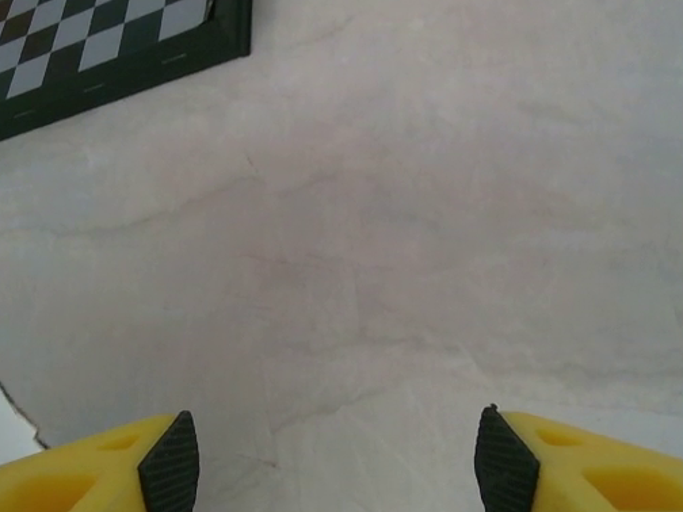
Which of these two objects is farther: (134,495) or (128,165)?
(128,165)

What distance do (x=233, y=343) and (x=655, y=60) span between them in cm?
29.0

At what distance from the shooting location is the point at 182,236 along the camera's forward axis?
14.37 inches

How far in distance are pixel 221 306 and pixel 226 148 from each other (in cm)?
12.4

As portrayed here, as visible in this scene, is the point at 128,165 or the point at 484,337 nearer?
the point at 484,337

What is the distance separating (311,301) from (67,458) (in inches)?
9.36

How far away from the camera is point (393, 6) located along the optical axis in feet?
1.27

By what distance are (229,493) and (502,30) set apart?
32.3 centimetres

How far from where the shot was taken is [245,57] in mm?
421

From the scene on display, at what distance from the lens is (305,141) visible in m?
0.36

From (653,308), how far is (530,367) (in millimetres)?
62

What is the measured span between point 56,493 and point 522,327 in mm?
230

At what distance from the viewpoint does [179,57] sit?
0.42 metres

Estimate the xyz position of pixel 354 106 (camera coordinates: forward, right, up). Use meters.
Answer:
(0.360, 0.009, 0.102)

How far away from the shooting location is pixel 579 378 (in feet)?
0.80

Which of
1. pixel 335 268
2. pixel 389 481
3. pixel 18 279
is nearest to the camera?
pixel 389 481

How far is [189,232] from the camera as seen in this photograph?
364 millimetres

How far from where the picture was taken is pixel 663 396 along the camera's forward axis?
231mm

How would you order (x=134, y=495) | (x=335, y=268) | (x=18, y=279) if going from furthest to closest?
(x=18, y=279) > (x=335, y=268) > (x=134, y=495)

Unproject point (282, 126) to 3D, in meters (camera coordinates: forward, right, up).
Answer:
(0.375, -0.042, 0.092)

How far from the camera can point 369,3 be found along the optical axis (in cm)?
39.8

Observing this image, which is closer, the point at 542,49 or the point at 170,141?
the point at 542,49

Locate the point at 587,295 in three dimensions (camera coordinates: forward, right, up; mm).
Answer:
(259, 118, -19)
